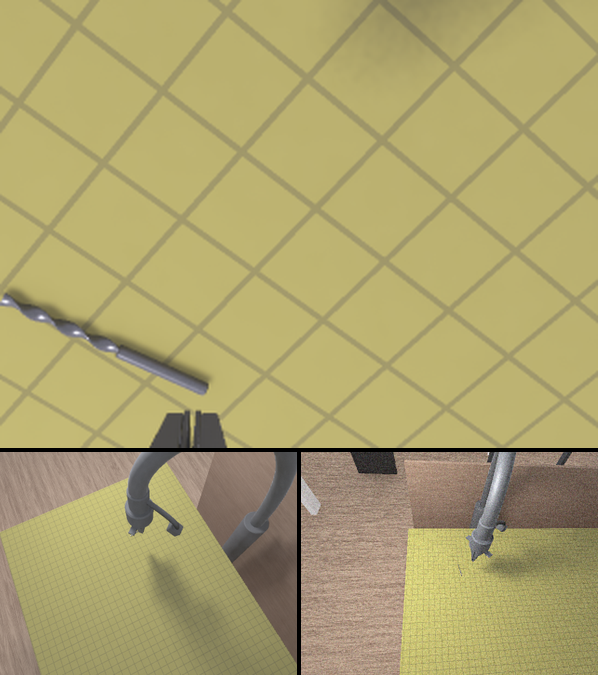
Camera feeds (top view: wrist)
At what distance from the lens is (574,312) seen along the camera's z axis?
242mm

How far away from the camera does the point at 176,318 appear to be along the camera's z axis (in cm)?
23.8

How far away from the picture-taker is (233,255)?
230 mm

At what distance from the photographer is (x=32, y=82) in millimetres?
208

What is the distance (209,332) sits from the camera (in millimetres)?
241

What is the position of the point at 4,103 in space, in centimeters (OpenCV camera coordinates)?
(-6.5, -2.6, 21.0)

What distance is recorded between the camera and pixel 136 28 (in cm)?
20.3

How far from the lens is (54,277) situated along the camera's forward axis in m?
0.23

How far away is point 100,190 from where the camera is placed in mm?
221

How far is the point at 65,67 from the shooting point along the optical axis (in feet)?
0.68
